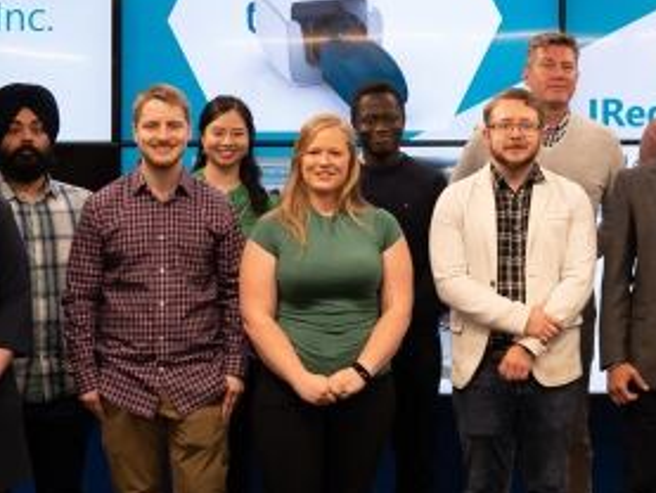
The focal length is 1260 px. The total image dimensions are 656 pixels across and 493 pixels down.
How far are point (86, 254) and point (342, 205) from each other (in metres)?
0.77

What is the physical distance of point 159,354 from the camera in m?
3.77

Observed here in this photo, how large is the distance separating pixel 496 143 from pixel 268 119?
1.62 m

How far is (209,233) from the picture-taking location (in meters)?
3.82

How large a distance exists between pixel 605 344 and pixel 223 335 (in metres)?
1.13

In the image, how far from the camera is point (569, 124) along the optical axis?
4.19 meters

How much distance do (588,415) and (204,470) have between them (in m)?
1.66

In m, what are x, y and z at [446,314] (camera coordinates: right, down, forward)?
(0.41, 0.24, 4.42)

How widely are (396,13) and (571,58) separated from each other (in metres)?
1.08

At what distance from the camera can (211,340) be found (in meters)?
3.80

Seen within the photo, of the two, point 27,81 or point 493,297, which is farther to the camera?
point 27,81

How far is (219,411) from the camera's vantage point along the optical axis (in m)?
3.79

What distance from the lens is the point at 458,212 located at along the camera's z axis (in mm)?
3747

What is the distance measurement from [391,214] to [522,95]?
0.57m

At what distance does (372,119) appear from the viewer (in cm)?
413

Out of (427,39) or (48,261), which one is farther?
(427,39)

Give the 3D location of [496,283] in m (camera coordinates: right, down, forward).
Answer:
(0.49, 0.11, 3.70)

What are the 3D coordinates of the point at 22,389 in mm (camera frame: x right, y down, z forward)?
(-934, 446, 4166)

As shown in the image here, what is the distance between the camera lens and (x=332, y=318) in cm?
365

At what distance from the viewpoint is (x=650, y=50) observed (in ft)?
15.9

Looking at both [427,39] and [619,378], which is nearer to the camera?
[619,378]
